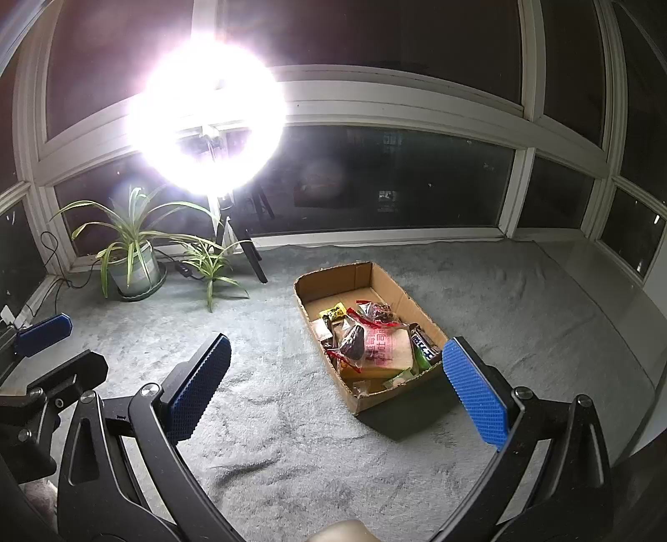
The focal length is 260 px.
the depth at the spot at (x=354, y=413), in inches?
11.9in
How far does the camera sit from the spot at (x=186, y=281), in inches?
21.5in
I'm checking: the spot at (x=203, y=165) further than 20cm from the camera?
yes
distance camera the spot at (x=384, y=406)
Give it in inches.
12.5in
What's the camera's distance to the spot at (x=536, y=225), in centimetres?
80.0cm
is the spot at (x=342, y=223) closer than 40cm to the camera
no
